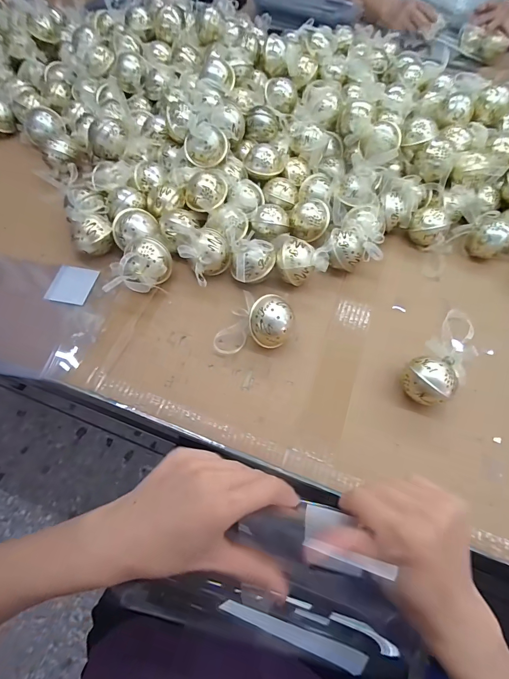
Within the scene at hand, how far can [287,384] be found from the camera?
1.297ft

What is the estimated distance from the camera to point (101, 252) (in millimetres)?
462

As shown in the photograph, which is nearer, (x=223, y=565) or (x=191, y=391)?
(x=223, y=565)

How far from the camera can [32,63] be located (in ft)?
2.192

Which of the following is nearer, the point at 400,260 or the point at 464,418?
the point at 464,418

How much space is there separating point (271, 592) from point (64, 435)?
1128 mm

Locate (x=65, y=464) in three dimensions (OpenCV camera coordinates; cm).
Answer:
(-60.3, 39.8, 110.3)

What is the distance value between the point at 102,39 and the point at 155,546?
823 millimetres

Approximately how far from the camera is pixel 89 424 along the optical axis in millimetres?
1144

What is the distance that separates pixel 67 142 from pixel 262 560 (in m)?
0.633

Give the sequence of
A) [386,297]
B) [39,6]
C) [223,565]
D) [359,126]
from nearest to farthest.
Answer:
[223,565] → [386,297] → [359,126] → [39,6]

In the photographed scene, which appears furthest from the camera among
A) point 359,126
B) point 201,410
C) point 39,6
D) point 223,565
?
point 39,6

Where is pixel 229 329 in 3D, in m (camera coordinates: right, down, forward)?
(-0.030, -0.012, 0.417)

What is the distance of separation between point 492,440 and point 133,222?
49.7cm

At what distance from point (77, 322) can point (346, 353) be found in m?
0.331

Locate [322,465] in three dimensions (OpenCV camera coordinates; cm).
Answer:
(6.9, 12.8, 35.1)

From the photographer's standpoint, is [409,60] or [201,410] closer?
[201,410]

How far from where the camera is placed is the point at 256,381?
1.302 ft

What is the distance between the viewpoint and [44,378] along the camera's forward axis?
1.263ft

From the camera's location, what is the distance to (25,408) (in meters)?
1.170

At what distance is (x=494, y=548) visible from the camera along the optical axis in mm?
322

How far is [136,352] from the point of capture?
1.340 ft

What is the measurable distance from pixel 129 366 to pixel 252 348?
0.144 meters
